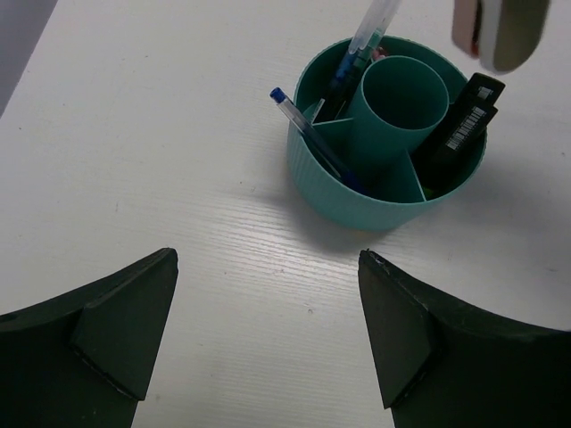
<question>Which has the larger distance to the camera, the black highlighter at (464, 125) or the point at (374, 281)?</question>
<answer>the black highlighter at (464, 125)</answer>
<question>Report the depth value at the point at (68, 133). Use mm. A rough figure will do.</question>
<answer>342 mm</answer>
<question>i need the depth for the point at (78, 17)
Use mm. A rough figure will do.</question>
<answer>387 mm</answer>
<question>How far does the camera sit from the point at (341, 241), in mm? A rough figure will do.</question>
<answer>328 mm</answer>
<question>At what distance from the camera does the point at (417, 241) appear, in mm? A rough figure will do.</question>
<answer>333 mm</answer>
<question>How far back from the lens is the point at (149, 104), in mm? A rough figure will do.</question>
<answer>359 mm</answer>
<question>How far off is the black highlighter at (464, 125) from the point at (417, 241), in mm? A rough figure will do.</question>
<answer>120 mm</answer>
